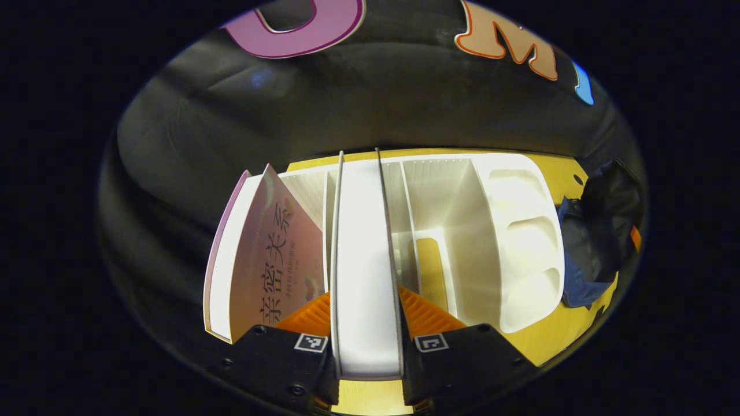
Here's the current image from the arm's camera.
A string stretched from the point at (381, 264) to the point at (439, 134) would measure 417 millimetres.
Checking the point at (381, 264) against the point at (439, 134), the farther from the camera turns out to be the point at (439, 134).
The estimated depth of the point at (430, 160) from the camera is 206 millimetres.
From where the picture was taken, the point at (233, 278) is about 83 millimetres away.
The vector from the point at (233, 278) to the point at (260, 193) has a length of 76 millimetres.
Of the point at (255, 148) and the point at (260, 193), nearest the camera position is the point at (260, 193).
